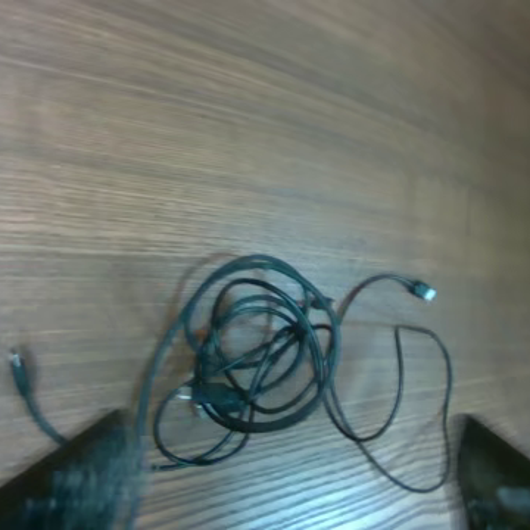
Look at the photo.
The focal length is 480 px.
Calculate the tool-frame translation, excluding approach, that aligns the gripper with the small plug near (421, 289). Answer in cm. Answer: Right: 12.5 centimeters, then down: 15.9 centimeters
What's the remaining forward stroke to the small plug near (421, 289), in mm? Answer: Around 349 millimeters
